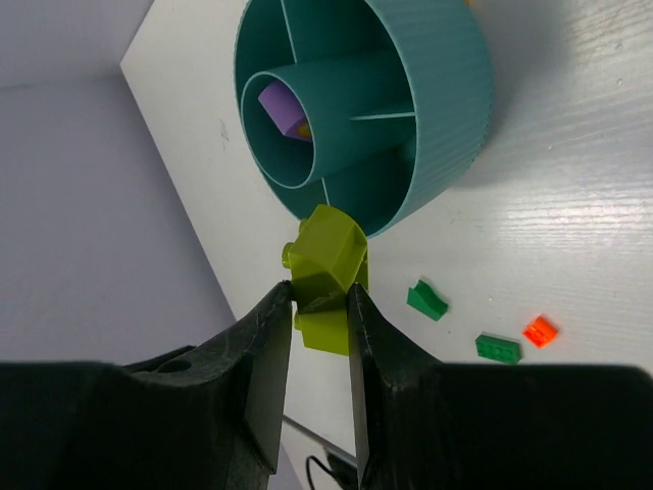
Whats the length of the purple lego near column 281, row 107
Roughly is fine. Reply in plain English.
I make the purple lego near column 281, row 107 about 3 cm.
i need the depth for the lime lego near column 327, row 267
Roughly is fine. Reply in plain English.
The depth is 13 cm.
Along the viewing direction, how far away is the purple lego near column 281, row 107? Roughly is fine. Reply in plain English.
Looks like 20 cm.
How far does the purple lego near column 281, row 107 sit from the lime lego near column 327, row 267? Roughly is fine. Reply in plain English.
My estimate is 10 cm.
